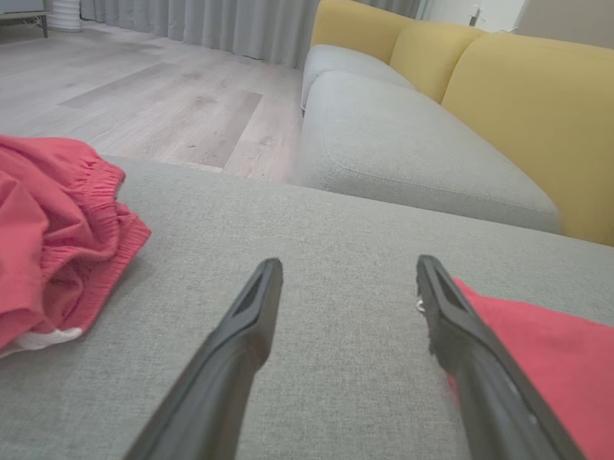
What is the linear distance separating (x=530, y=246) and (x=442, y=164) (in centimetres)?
32.4

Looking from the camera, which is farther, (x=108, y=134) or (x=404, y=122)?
(x=108, y=134)

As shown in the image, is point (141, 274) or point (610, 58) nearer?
point (141, 274)

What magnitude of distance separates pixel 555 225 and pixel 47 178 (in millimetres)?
842

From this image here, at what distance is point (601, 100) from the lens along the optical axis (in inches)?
26.91

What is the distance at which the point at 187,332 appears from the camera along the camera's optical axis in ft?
0.73

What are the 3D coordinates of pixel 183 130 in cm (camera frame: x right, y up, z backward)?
(-51.7, 42.0, -151.5)

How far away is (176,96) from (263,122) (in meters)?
0.48

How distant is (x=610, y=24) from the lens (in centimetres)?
103.6

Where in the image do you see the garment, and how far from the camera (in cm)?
(598,382), 17.7 cm

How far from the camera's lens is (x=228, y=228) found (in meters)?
0.32

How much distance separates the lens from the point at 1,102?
4.638 ft

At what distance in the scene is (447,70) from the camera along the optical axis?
5.155ft

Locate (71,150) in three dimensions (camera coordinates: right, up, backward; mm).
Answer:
(-176, 59, -274)

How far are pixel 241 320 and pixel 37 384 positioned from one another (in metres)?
0.17

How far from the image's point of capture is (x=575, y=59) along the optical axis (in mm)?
807

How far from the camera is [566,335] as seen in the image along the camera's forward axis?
200 millimetres
